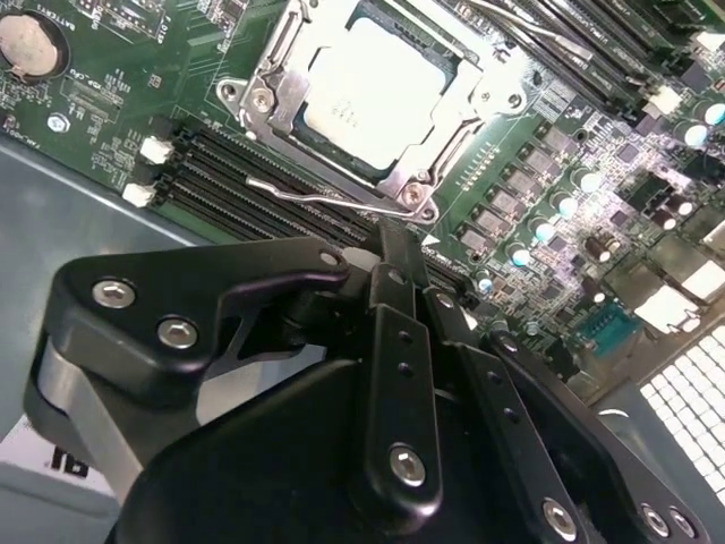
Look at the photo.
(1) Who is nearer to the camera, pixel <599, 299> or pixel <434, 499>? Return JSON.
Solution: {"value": "pixel <434, 499>"}
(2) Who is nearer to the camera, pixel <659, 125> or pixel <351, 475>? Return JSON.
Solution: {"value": "pixel <351, 475>"}
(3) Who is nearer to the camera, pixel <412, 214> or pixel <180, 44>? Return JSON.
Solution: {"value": "pixel <180, 44>"}
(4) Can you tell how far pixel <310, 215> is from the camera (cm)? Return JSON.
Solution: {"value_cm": 19.7}
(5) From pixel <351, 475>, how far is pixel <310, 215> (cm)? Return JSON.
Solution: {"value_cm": 14.5}
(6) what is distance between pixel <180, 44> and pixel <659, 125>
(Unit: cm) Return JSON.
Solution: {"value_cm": 19.0}
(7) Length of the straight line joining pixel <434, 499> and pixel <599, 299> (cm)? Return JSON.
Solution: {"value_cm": 17.9}
